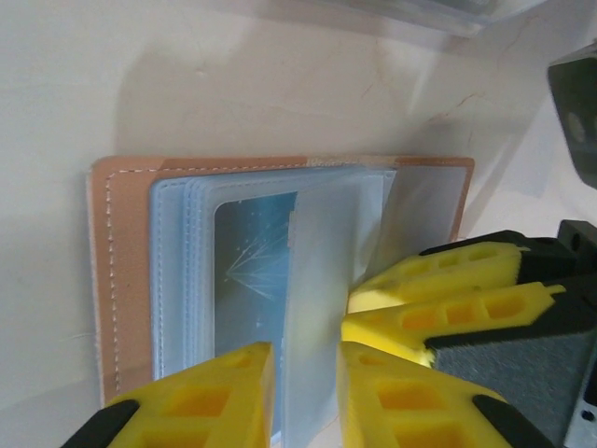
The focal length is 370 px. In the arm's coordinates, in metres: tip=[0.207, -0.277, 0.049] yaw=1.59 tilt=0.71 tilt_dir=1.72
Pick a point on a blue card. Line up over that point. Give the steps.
Blue card: at (247, 271)
Where the gripper would land: (257, 321)
Error right in the image ≈ -0.003 m
Error up in the image ≈ 0.018 m
Image right, in the arm's axes = (cos(yaw), sin(yaw)) = (cos(1.59), sin(1.59)) = (-0.019, 1.000)
Image up, in the arm's axes = (-sin(yaw), cos(yaw)) = (-1.000, -0.019)
Move = error right · image right + error up · image up = -0.003 · (-0.019, 1.000) + 0.018 · (-1.000, -0.019) = (-0.018, -0.003) m
Target = tip + move = (0.207, -0.277) + (-0.018, -0.003) = (0.189, -0.280) m
Length of the move = √((-0.018)² + (-0.003)²) = 0.018 m
Lined up to begin with (within 0.02 m)? 0.018 < 0.02, so yes
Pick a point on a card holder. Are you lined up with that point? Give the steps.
Card holder: at (126, 271)
Where the gripper would land: (257, 321)
Error right in the image ≈ -0.031 m
Error up in the image ≈ 0.027 m
Image right, in the arm's axes = (cos(yaw), sin(yaw)) = (cos(1.59), sin(1.59)) = (-0.019, 1.000)
Image up, in the arm's axes = (-sin(yaw), cos(yaw)) = (-1.000, -0.019)
Move = error right · image right + error up · image up = -0.031 · (-0.019, 1.000) + 0.027 · (-1.000, -0.019) = (-0.026, -0.032) m
Target = tip + move = (0.207, -0.277) + (-0.026, -0.032) = (0.181, -0.309) m
Length of the move = √((-0.026)² + (-0.032)²) = 0.041 m
Lined up (within 0.02 m)? 0.041 ≥ 0.02, so no
